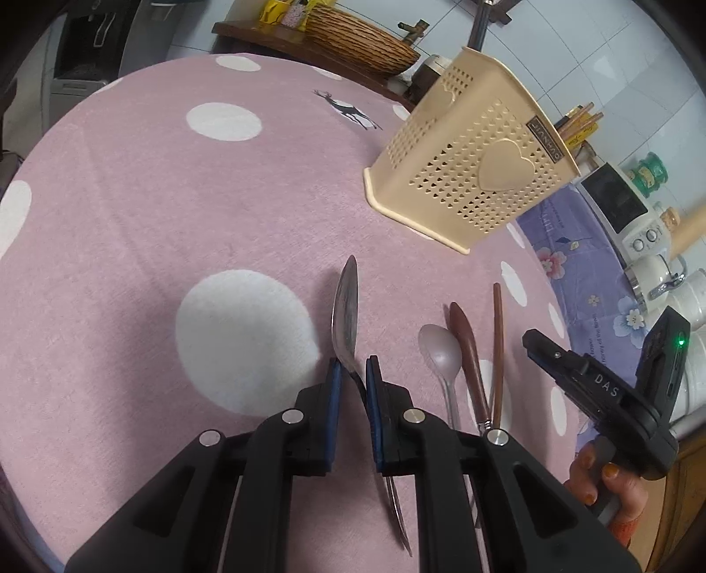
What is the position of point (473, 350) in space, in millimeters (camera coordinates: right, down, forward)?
(87, 40, 181)

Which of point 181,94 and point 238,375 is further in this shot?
point 181,94

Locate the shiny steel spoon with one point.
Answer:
[345,309]

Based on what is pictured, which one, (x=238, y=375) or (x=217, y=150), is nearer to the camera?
(x=238, y=375)

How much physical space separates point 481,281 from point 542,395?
0.159 meters

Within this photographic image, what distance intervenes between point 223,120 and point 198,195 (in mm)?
99

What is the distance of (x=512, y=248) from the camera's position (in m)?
0.397

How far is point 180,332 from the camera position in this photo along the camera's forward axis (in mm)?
98

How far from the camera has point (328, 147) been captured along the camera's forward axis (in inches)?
8.99

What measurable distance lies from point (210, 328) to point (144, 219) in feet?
0.237

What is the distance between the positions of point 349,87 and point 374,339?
1.541 ft

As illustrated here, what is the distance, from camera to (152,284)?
9.8 centimetres

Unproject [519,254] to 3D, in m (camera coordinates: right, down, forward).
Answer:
(0.294, -0.072, 0.412)

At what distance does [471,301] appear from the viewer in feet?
0.767

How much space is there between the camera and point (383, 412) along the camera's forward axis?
0.081 m

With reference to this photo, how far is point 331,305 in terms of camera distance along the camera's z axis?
0.148 metres

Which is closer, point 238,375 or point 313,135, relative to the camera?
point 238,375

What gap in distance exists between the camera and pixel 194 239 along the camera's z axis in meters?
0.120
